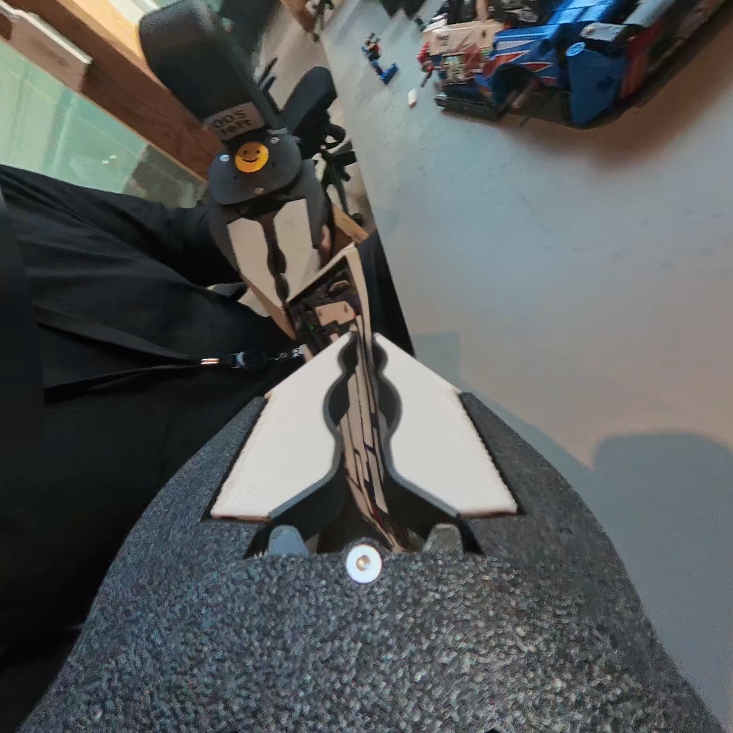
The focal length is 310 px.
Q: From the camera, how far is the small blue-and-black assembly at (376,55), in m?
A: It's 0.416 metres away.
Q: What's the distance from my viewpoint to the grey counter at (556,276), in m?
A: 0.182 metres or so.
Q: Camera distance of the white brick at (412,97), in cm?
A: The depth is 35.0 centimetres.
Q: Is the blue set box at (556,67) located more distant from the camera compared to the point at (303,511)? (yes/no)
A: yes
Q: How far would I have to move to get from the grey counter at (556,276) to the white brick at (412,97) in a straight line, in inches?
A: Roughly 12.2 inches in a straight line.
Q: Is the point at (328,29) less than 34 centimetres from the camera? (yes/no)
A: no
